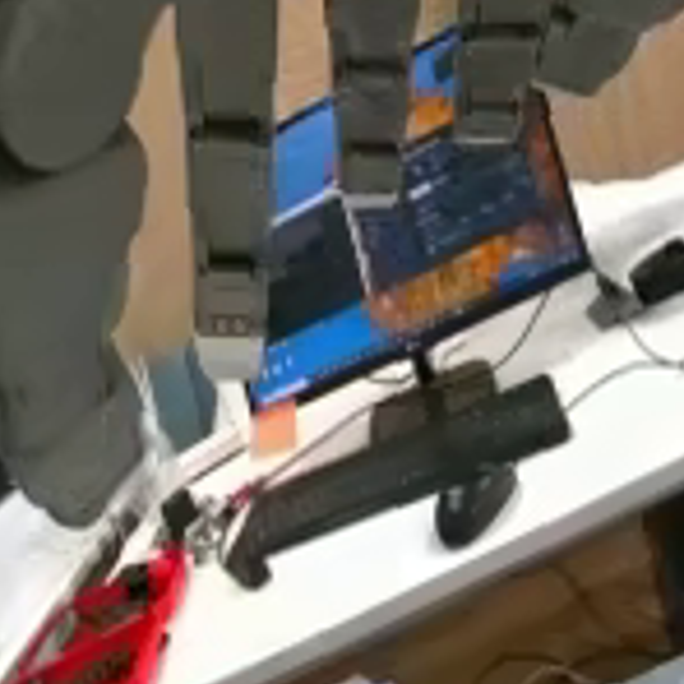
**Question:** Work out how far the surface at <635, 164> is from the camera's viewpoint.
a: 1327 millimetres b: 2482 millimetres
**Answer:** b

**Question:** Can you tell how far the surface at <16, 603> is from the camera?
a: 963 millimetres b: 1396 millimetres
**Answer:** a

**Question:** From where the camera stands, is the surface at <672, 575> or the surface at <556, 649> closer?
a: the surface at <672, 575> b: the surface at <556, 649>
**Answer:** a

**Question:** camera to the surface at <284, 621> longer than camera to the surface at <288, 62>?
a: No b: Yes
**Answer:** a

**Question:** Distance, the surface at <556, 649> to the surface at <16, 603>?
a: 1305 millimetres b: 2833 millimetres
**Answer:** a

